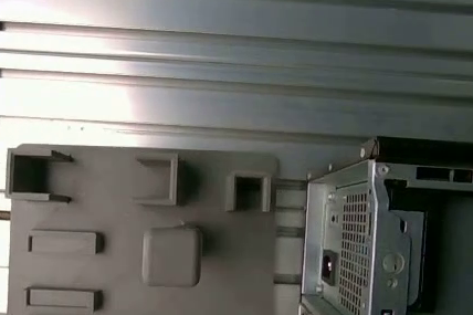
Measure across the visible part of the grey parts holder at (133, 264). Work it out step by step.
Physical size ≈ 21.7 cm
Edge pixels: (8, 270), (273, 274)
Size in pixels = √((273 - 8)² + (274 - 270)²) = 265 px
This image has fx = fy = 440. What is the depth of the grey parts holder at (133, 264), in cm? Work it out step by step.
Distance from the camera = focal length × physical size / size in pixels = 440 × 21.7 / 265 = 36.0 cm
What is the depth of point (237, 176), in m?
0.324
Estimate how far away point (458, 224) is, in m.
0.210
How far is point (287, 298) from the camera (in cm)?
36.6
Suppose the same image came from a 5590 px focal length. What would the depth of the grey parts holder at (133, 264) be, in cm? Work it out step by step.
Distance from the camera = focal length × physical size / size in pixels = 5590 × 21.7 / 265 = 457.7 cm
